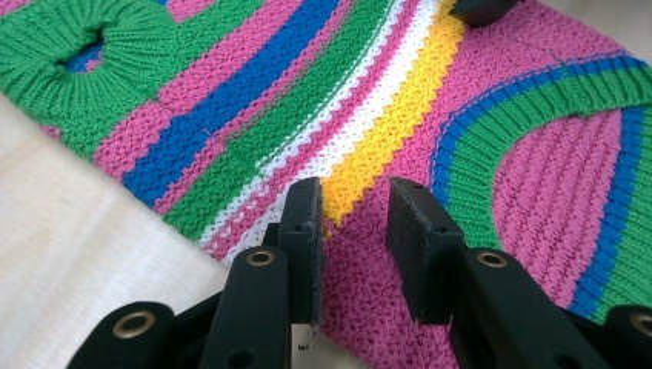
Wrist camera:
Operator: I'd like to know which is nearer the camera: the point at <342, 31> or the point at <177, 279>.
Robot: The point at <177, 279>
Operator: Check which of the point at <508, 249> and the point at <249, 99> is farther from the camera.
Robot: The point at <249, 99>
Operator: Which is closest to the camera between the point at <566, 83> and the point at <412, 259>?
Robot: The point at <412, 259>
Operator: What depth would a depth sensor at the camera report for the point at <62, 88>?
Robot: 12.7 centimeters
